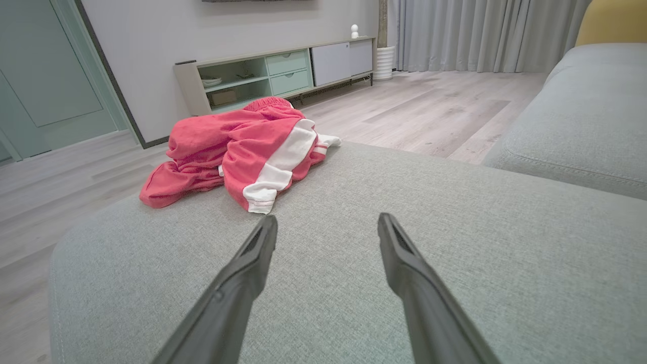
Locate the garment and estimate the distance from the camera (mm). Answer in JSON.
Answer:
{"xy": [237, 137], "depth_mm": 317}

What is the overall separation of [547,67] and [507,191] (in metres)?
3.511

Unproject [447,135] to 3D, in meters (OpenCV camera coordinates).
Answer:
(0.704, -0.382, 1.413)

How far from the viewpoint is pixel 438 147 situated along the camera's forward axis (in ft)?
4.231

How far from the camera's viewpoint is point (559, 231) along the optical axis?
20.1 cm

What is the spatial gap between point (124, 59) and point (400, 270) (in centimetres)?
228.3

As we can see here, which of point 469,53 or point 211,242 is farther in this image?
point 469,53

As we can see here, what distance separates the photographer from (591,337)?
0.131 metres

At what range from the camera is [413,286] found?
0.073 meters

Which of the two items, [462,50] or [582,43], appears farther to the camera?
[462,50]

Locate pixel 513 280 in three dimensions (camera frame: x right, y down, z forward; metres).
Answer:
(0.131, 0.054, 0.168)

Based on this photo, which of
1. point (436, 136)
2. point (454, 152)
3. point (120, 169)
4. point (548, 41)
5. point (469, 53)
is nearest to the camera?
point (454, 152)

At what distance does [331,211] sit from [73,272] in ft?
0.992

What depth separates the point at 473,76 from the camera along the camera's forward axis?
9.192 feet

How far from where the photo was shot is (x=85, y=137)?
2.343 m

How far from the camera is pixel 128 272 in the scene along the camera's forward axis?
0.814ft

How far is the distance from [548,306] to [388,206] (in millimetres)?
146

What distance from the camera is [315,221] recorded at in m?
0.256
